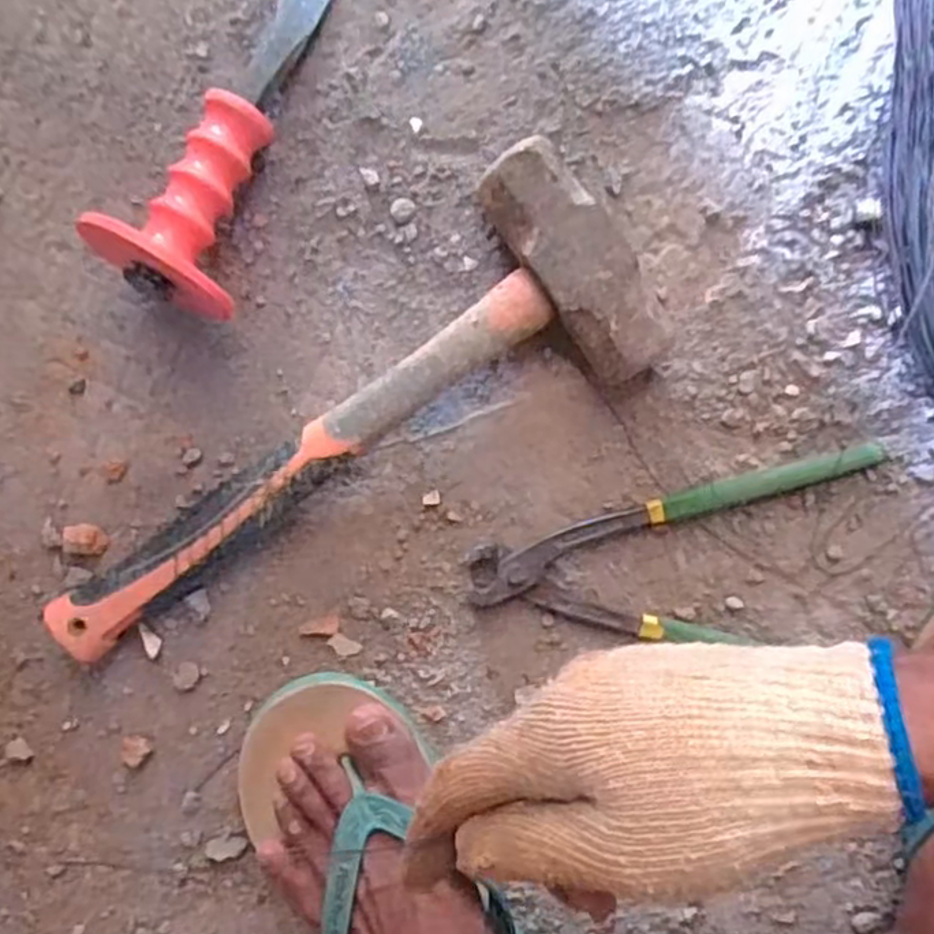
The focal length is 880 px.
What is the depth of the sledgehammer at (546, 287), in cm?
43.9
